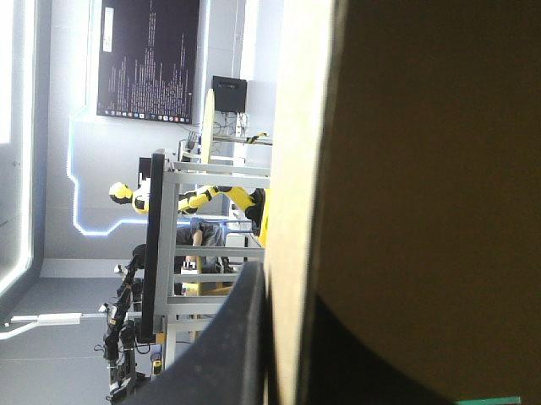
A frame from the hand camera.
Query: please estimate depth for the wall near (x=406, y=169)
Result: About 0.09 m
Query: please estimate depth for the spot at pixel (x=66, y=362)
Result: About 3.20 m
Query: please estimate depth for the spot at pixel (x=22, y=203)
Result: About 4.18 m
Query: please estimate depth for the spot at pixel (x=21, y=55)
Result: About 3.96 m
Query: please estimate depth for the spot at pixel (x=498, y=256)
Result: About 0.09 m
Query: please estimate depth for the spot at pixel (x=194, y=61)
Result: About 4.33 m
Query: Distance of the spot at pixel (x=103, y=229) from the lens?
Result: About 4.53 m
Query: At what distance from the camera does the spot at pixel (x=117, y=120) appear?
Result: About 4.36 m
